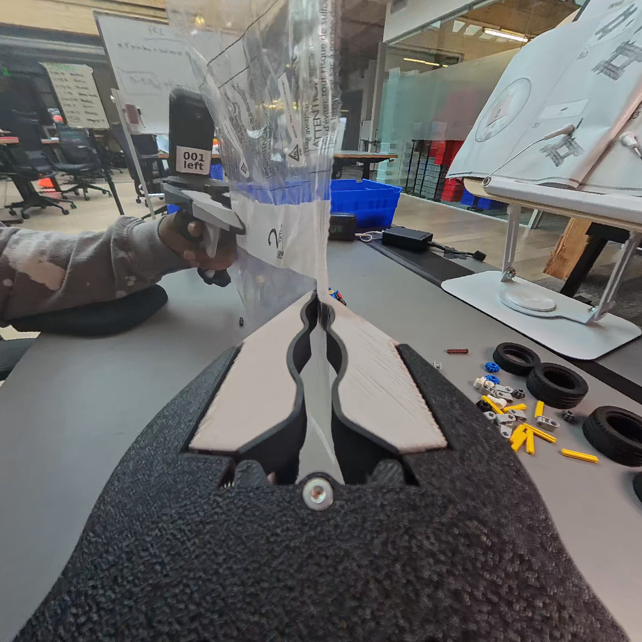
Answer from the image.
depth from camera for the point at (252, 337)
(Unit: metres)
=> 0.100 m
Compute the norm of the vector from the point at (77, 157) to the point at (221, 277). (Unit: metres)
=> 5.857 m
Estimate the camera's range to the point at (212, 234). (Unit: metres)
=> 0.277 m
